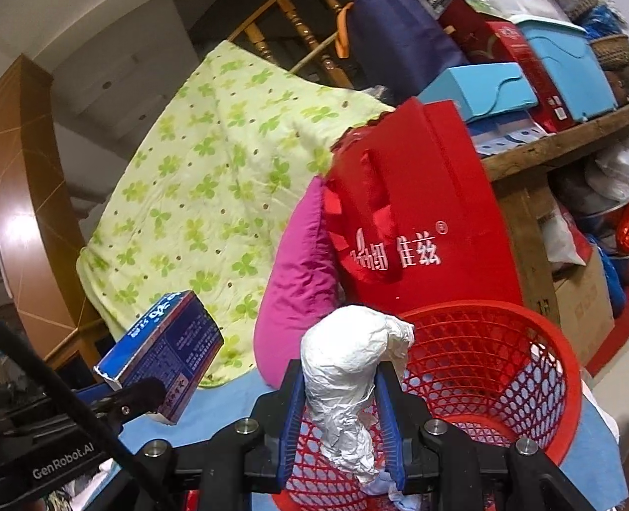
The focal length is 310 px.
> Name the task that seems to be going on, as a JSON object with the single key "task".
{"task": "putting crumpled white material into a basket"}
> Work out how much farther the basket at (546, 384) lies from the camera than the crumpled white paper wad at (346, 384) does. Spell it out.
fifty-six millimetres
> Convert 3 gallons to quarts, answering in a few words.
12 quarts
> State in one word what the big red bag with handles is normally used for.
Carrying
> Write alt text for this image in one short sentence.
A gripper holds a crumpled white wad over a red plastic basket in a cluttered room.
